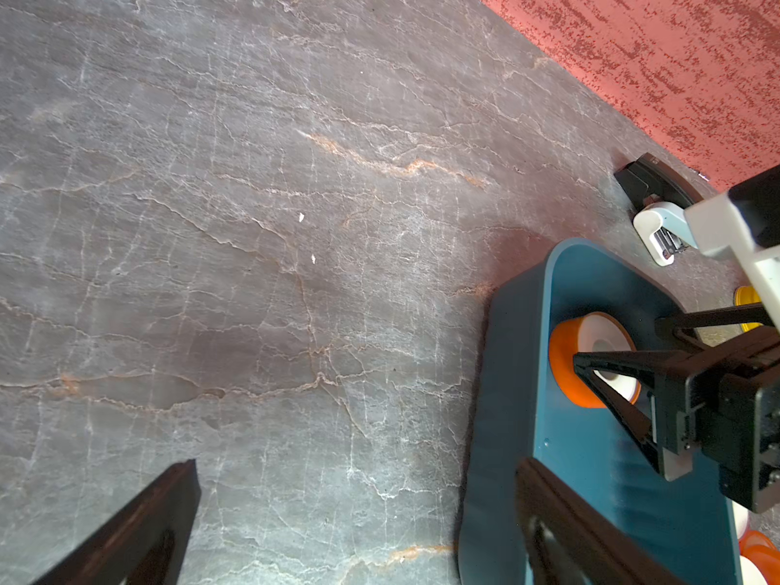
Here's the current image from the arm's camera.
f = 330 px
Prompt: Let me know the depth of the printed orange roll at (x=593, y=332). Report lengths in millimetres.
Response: 260 mm

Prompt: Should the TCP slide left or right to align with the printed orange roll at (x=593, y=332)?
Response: right

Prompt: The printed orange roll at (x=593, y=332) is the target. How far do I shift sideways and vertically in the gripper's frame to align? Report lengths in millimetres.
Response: right by 189 mm; down by 57 mm

